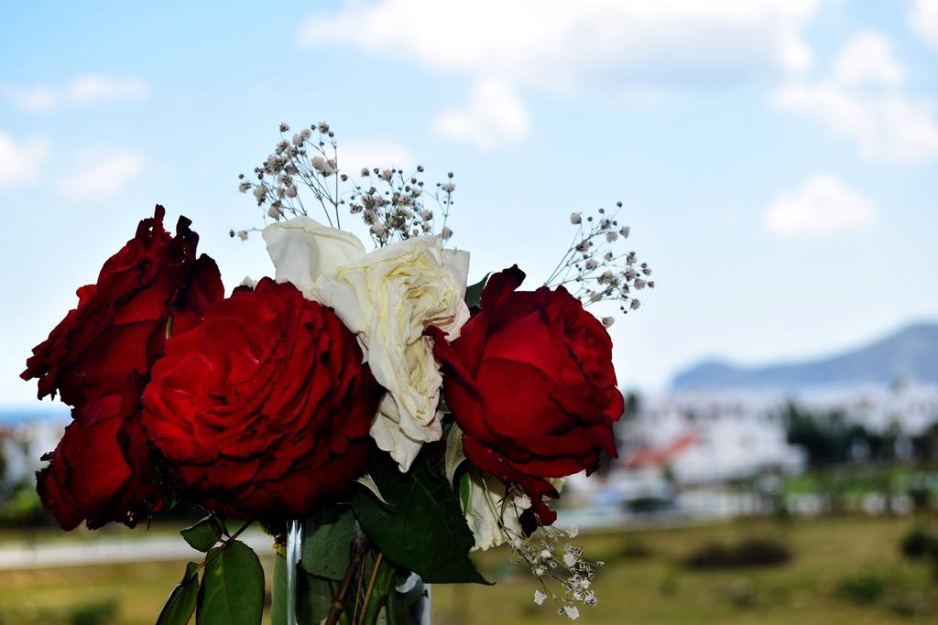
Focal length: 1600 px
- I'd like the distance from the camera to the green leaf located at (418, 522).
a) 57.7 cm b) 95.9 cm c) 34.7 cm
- a) 57.7 cm
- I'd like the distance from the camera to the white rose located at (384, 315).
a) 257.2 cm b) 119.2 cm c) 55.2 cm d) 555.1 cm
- c) 55.2 cm
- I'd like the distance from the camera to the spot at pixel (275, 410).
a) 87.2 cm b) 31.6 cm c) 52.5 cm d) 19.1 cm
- c) 52.5 cm
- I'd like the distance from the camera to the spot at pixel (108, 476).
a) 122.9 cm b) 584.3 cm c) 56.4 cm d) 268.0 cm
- c) 56.4 cm
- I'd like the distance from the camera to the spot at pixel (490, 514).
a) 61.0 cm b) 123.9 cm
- a) 61.0 cm
